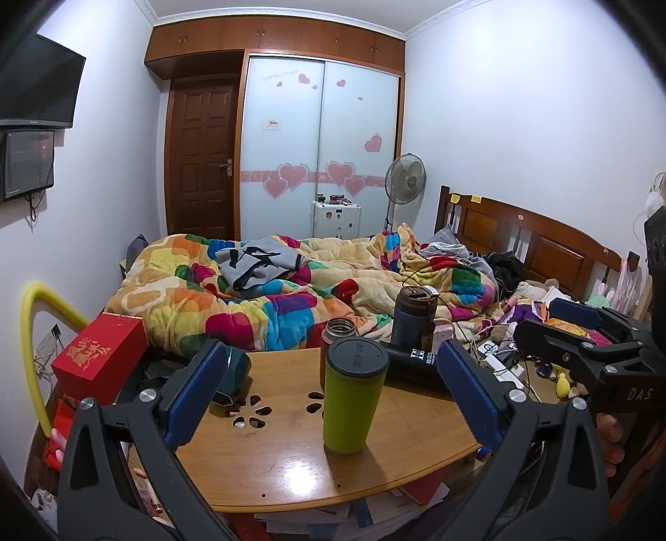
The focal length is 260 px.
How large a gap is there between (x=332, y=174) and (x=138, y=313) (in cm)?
205.0

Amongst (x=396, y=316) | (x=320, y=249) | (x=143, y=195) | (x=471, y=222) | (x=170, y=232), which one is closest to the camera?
(x=396, y=316)

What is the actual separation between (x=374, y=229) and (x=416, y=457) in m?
2.401

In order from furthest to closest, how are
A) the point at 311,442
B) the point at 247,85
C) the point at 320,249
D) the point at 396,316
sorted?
the point at 247,85, the point at 320,249, the point at 396,316, the point at 311,442

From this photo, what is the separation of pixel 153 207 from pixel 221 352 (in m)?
2.922

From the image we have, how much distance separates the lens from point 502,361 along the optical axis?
2.192ft

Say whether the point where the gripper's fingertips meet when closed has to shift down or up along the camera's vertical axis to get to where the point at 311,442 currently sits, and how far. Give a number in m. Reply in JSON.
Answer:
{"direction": "down", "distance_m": 0.216}

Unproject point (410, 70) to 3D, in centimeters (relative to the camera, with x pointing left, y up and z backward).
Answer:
(-76.6, 197.2, -188.2)

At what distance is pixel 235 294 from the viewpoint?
867mm

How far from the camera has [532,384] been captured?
1.980 ft

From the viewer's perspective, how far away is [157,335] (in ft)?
1.832

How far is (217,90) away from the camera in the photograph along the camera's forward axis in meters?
2.068

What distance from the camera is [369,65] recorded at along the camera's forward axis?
73.26 inches

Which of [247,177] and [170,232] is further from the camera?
[170,232]

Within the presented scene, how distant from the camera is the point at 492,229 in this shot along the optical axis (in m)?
1.339

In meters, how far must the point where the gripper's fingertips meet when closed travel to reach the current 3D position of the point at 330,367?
0.121

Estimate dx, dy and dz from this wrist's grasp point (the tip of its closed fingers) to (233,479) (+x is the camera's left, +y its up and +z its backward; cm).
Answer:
(13.1, -24.1, -10.1)

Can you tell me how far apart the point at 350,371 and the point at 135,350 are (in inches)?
23.01

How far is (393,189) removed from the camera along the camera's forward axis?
1892 millimetres

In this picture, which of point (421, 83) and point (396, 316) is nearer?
point (396, 316)

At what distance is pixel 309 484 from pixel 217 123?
9.746 ft

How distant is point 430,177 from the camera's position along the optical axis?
193.3 cm

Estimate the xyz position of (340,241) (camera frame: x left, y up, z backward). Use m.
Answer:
(-0.041, 0.157, -1.433)

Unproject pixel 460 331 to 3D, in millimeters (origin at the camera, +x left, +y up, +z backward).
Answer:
(-463, -228, -832)

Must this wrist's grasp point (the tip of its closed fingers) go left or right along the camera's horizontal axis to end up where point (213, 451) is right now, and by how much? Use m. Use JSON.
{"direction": "left", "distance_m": 0.171}

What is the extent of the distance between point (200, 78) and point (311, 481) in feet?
10.653

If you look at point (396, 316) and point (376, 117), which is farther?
point (376, 117)
